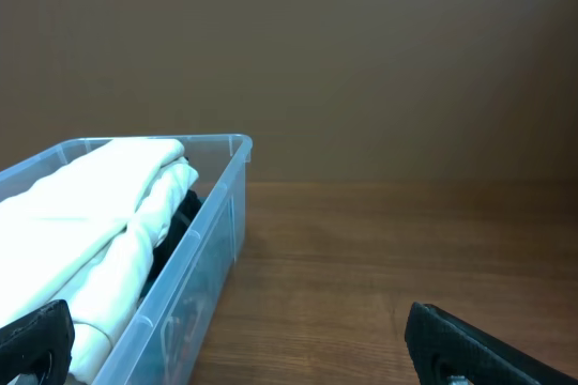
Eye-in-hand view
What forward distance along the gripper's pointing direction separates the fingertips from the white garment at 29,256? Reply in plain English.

The forward distance from the fingertips along the tool axis to the white garment at 29,256 is 0.120 metres.

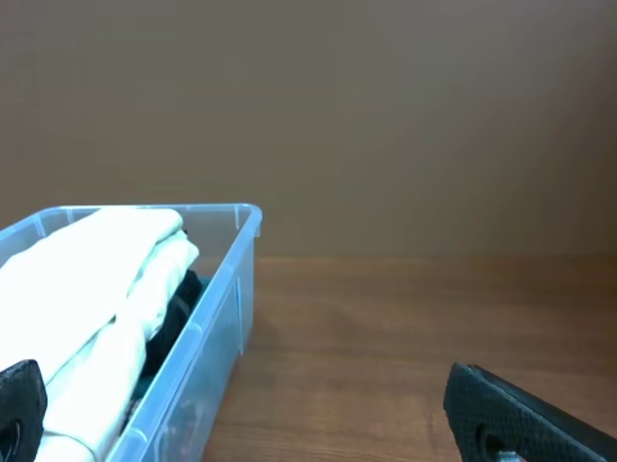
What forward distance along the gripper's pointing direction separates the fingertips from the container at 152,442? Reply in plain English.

The forward distance from the fingertips along the tool axis to the container is 0.055 metres.

